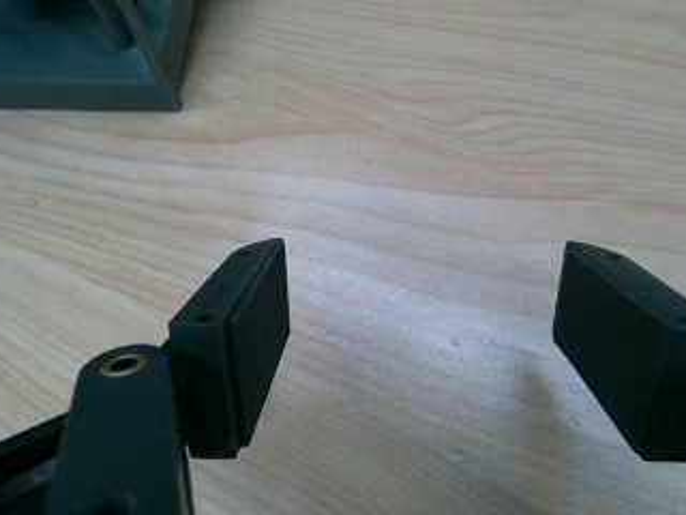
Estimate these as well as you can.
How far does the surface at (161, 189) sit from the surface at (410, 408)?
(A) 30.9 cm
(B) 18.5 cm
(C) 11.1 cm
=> C
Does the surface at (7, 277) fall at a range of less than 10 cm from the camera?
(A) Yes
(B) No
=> B
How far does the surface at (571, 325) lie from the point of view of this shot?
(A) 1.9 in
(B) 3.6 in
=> B
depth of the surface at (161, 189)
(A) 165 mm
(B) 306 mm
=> A
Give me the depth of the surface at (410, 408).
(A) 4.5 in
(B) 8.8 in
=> A
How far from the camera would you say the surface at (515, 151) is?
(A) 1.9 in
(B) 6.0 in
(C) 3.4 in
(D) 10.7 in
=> B
